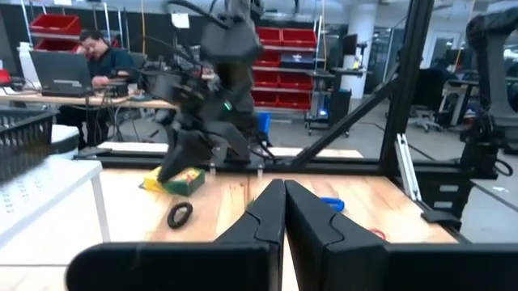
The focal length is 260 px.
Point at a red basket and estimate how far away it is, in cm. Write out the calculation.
Location: (297, 37)
Edge pixels: (282, 38), (316, 38)
Span in the image = 316 - 282 = 34 px
Real span ≈ 46.4 cm
Depth = focal length * real span / span in the image = 260 * 46.4 / 34 = 354.8 cm
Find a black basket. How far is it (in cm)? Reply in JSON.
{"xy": [26, 124], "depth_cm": 25.0}
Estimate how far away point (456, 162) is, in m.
0.678
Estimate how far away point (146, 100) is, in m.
1.813
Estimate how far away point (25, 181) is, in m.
0.246
